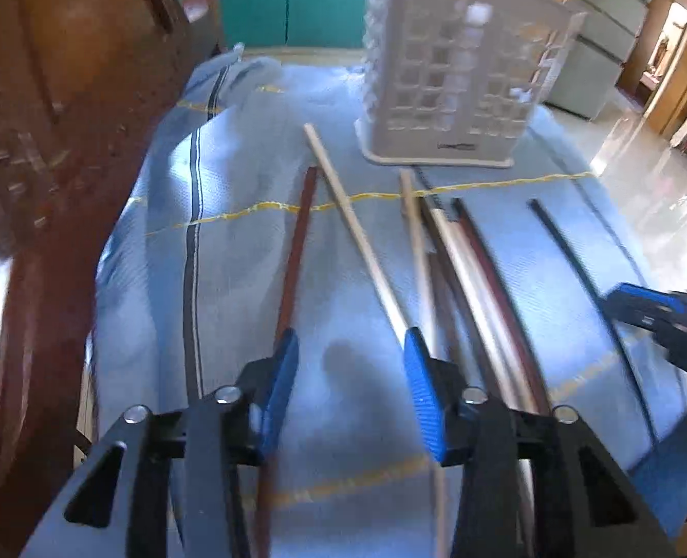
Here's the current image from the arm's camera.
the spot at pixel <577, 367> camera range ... 152 millimetres.
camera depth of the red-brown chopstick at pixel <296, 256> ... 177 millimetres.
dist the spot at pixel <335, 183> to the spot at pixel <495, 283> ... 124 millimetres.
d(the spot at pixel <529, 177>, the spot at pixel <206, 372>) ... 284 millimetres.
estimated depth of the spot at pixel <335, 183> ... 208 millimetres.
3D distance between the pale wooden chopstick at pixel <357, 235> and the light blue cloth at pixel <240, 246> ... 70 millimetres.
